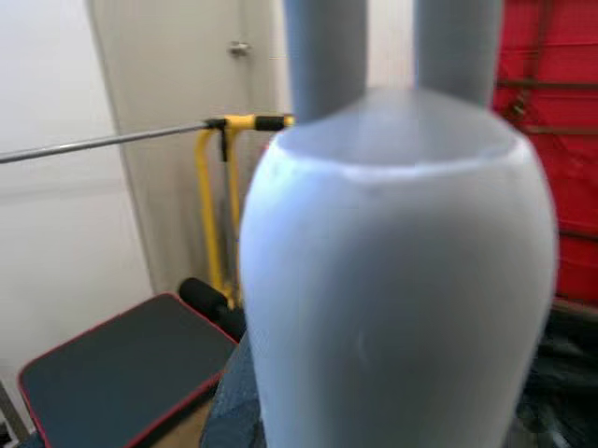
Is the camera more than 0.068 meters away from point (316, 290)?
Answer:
No.
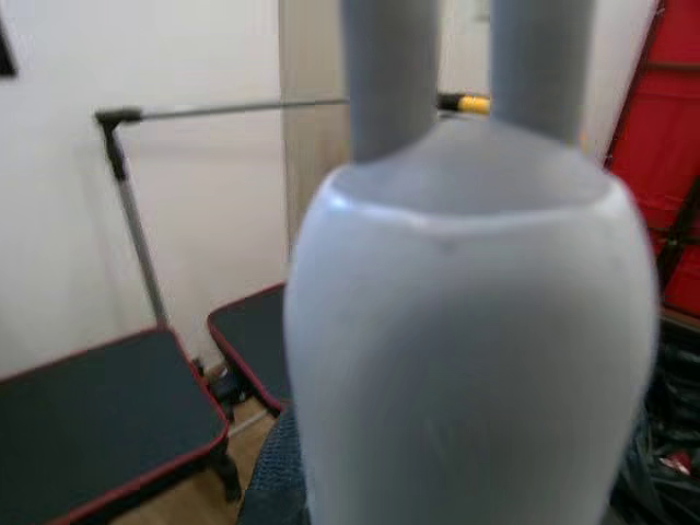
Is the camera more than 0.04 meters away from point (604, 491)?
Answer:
Yes.
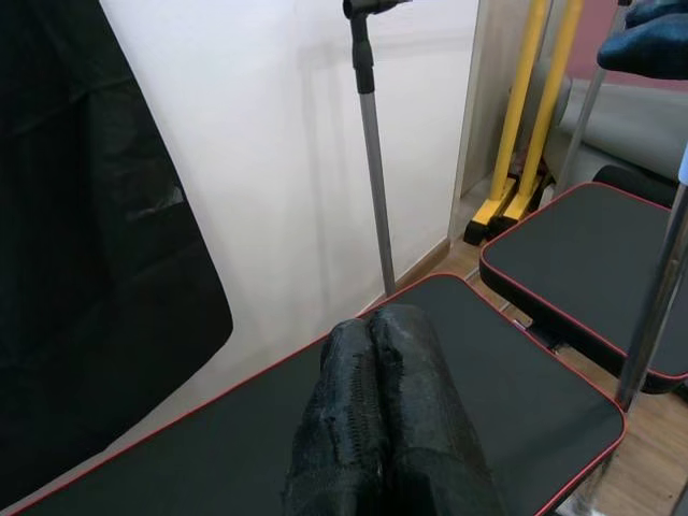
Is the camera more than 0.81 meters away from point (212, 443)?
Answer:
No.
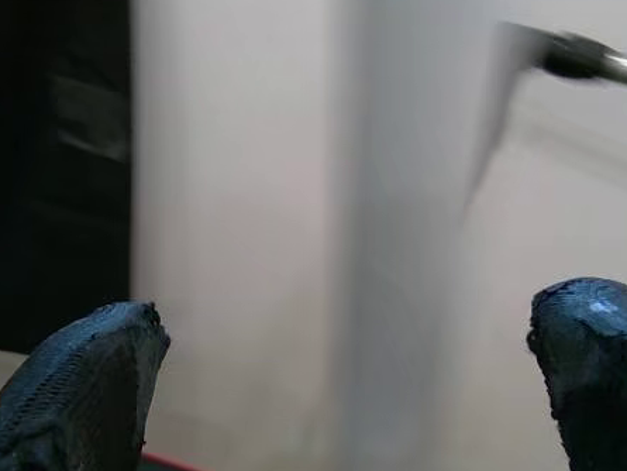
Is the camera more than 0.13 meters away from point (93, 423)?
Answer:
No.
